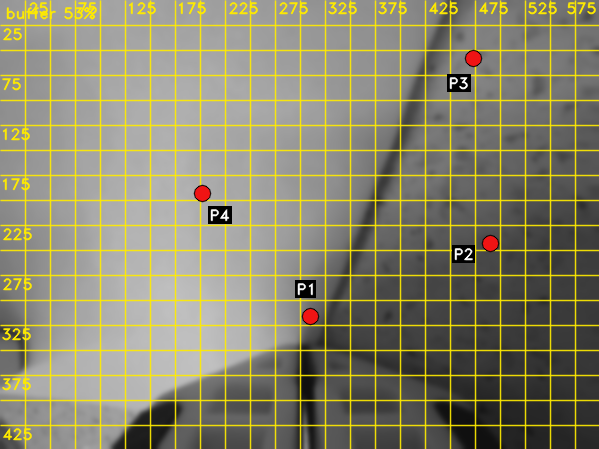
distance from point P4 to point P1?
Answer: Roughly 4.1 centimeters in a straight line.
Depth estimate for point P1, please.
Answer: That's 9.0 centimeters.
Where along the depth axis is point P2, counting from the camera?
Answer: That's 6.9 centimeters.
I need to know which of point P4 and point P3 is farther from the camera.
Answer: Looks like point P4.
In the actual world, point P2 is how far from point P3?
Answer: About 3.4 centimeters.
